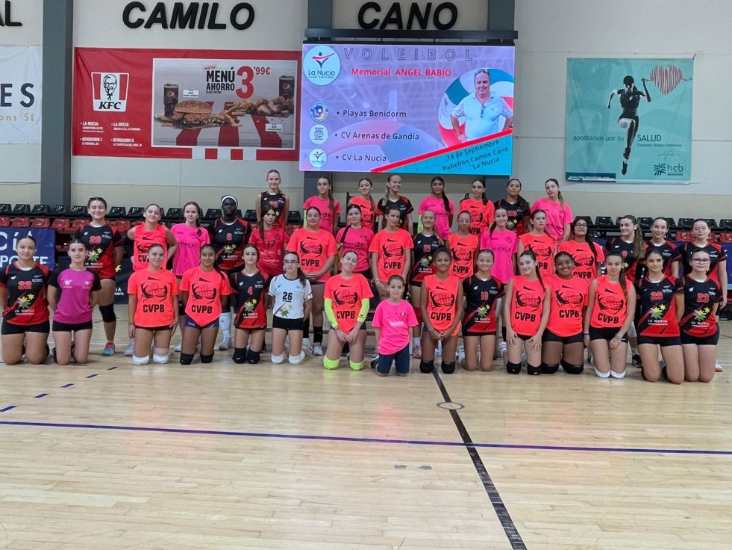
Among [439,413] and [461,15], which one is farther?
[461,15]

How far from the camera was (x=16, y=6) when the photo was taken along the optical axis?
11062 mm

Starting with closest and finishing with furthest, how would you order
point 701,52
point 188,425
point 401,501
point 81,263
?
point 401,501, point 188,425, point 81,263, point 701,52

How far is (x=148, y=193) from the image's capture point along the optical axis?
11.1 metres

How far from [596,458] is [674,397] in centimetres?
187

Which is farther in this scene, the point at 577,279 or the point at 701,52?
the point at 701,52

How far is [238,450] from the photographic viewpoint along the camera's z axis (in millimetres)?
3219

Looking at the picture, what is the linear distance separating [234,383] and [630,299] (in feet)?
11.5

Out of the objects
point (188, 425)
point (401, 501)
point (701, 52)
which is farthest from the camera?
point (701, 52)

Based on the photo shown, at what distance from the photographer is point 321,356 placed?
6.16 meters

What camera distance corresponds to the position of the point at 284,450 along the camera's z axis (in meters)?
3.25

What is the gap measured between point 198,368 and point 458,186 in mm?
6415

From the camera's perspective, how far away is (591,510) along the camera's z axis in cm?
255

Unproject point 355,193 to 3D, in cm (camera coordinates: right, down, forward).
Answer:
(-18, -141, 1066)

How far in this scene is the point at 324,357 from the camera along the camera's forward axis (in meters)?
5.84

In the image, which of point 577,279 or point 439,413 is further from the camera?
point 577,279

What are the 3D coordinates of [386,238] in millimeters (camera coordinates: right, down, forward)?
(214, -370, 6281)

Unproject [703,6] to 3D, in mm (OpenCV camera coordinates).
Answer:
(5704, -4536, 10391)

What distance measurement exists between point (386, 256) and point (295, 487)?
3737 mm

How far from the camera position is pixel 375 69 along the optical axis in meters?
10.1

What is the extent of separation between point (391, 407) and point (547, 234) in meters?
3.13

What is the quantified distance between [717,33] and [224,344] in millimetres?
9683

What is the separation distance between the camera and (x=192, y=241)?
21.3 ft
